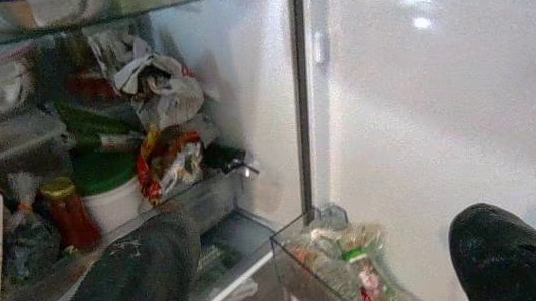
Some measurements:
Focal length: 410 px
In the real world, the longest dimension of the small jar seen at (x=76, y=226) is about 10.6 centimeters.
